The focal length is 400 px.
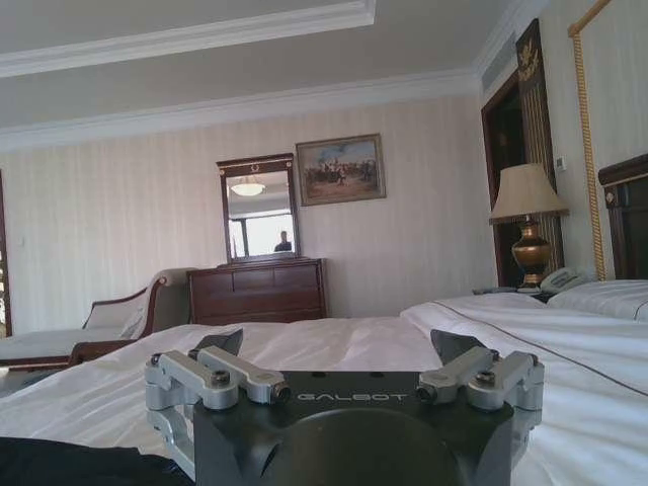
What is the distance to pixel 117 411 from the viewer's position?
2.609 ft

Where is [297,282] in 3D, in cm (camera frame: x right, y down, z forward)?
(-18.4, 30.0, 323.4)

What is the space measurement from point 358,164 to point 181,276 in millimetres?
1851

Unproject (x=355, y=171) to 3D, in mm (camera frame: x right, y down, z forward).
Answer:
(333, -690, 3674)

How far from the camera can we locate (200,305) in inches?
130.42

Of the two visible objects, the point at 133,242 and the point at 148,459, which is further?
the point at 133,242

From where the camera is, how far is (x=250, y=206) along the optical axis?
373.0 cm

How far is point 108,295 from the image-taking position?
385.4 cm

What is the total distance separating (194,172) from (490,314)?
3326 millimetres

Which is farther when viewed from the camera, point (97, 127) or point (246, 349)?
point (97, 127)

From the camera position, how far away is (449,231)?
3599 millimetres

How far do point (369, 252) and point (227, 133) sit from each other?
1764mm

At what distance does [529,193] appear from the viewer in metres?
2.220

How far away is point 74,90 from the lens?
3.279m

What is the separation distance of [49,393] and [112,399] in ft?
0.639

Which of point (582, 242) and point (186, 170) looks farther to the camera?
point (186, 170)

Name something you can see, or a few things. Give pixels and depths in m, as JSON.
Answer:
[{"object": "black shirt", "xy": [61, 462], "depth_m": 0.507}]

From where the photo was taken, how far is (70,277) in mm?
3888
